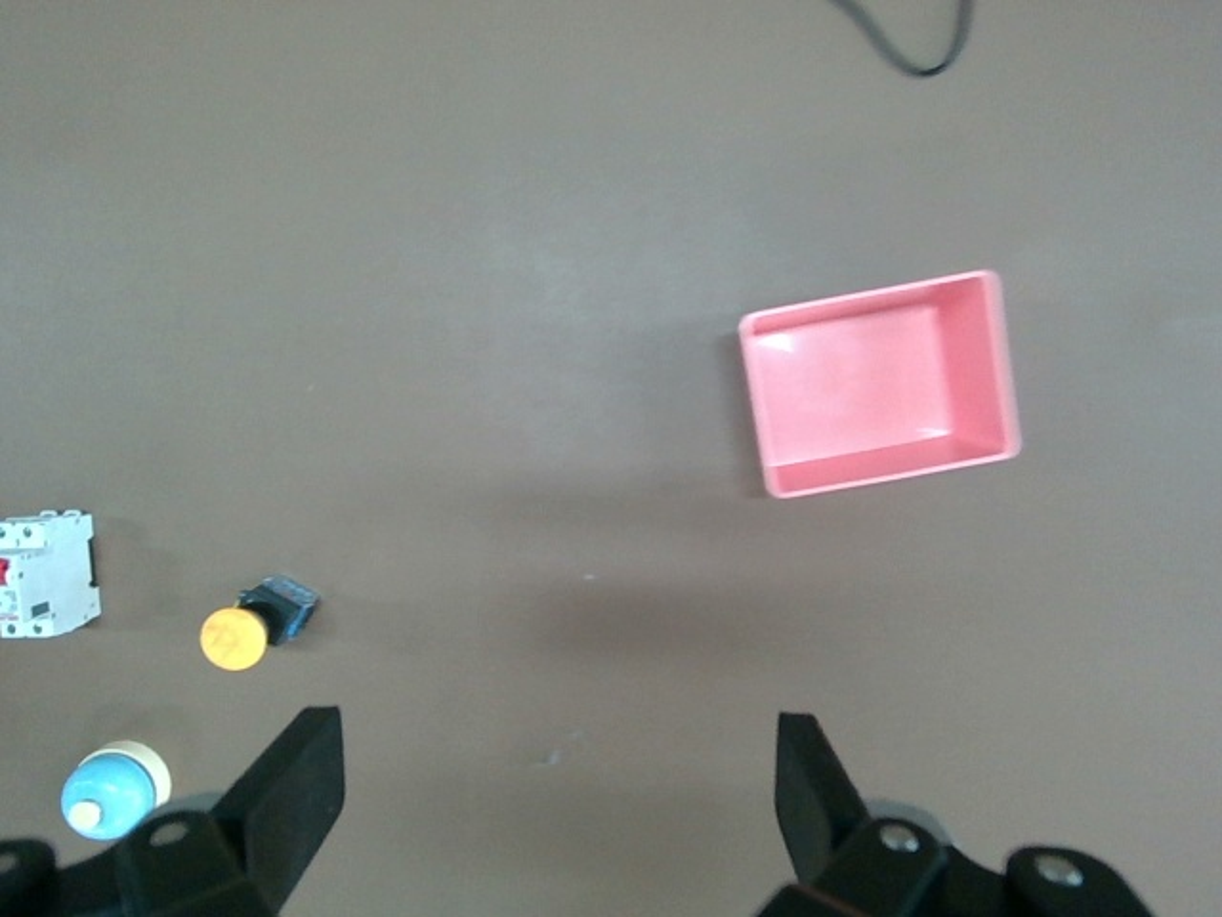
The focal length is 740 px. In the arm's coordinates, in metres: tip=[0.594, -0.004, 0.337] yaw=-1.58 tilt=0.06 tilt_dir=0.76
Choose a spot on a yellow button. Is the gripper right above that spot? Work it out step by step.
Yellow button: pixel (235, 631)
Going straight down, the gripper lands at: (615, 511)
Error right in the image ≈ -0.227 m
Error up in the image ≈ -0.060 m
Image right, in the arm's axes = (cos(yaw), sin(yaw)) = (cos(-1.58), sin(-1.58)) = (-0.009, -1.000)
Image up, in the arm's axes = (-sin(yaw), cos(yaw)) = (1.000, -0.009)
Move = error right × image right + error up × image up = -0.227 × (-0.009, -1.000) + (-0.060) × (1.000, -0.009) = (-0.058, 0.228) m
New position = tip + move = (0.594, -0.004) + (-0.058, 0.228) = (0.536, 0.224) m
Length of the move = √((-0.058)² + 0.228²) = 0.235 m
Lined up (within 0.02 m)? 0.235 ≥ 0.02, so no
